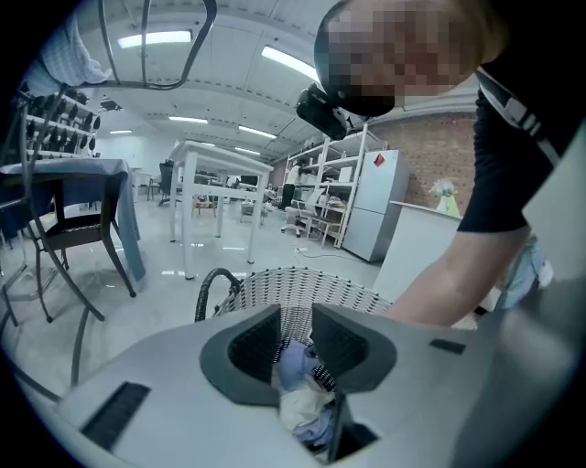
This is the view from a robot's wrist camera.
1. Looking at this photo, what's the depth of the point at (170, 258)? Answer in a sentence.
The photo places the point at (170, 258) at a depth of 0.87m.
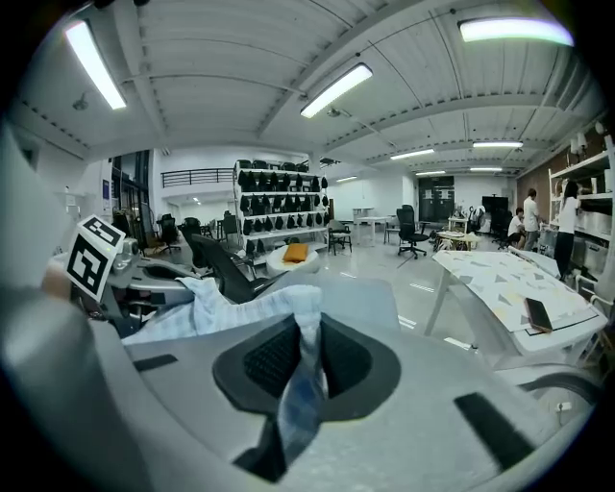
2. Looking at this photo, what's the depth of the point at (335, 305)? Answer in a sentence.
The photo places the point at (335, 305) at a depth of 0.59m.
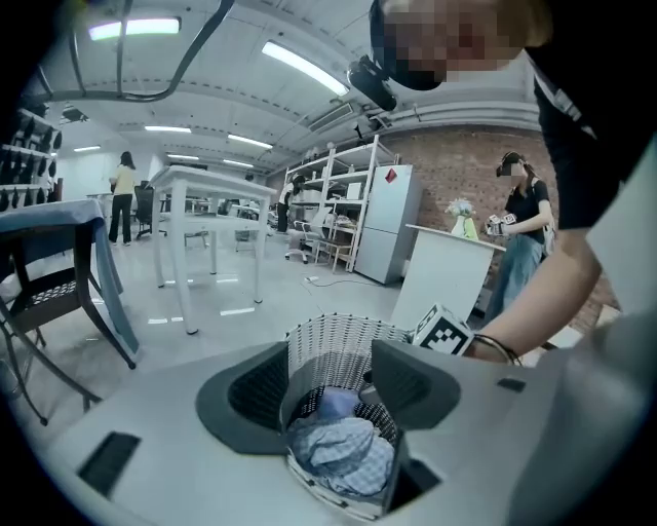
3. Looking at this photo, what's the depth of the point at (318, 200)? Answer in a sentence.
The photo places the point at (318, 200) at a depth of 2.91m.
